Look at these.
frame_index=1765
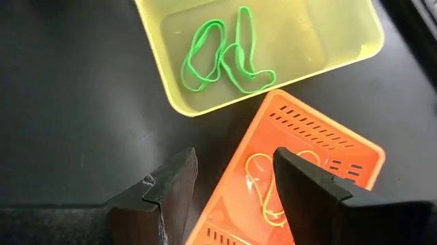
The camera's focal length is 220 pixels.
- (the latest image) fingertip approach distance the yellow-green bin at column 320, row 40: 0.166 m
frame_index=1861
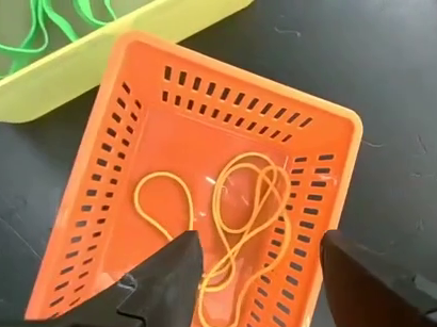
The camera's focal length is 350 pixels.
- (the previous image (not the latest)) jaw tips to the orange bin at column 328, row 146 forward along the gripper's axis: 0.112 m
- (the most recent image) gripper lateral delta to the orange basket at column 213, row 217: left by 0.023 m
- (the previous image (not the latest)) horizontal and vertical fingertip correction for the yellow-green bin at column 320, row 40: right by 0.104 m, up by 0.055 m
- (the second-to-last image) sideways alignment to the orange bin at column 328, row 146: right by 0.105 m
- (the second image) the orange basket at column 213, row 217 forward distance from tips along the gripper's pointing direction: 0.090 m
